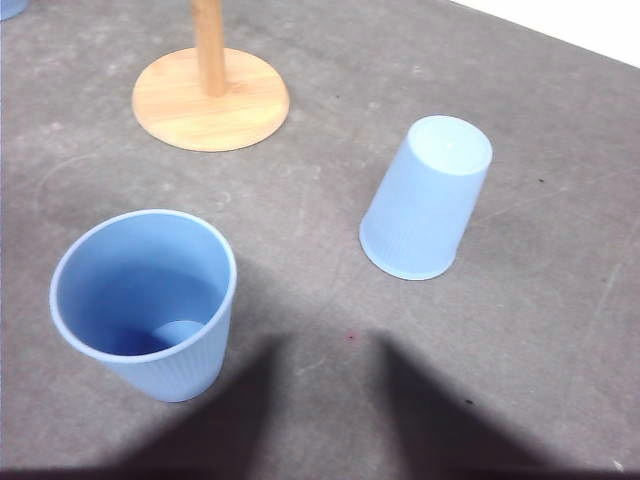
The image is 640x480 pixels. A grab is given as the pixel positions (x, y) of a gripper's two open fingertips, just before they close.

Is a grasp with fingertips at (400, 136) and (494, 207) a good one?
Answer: Yes

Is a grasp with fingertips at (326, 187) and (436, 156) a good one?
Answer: No

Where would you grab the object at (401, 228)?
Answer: [[377, 161], [490, 207]]

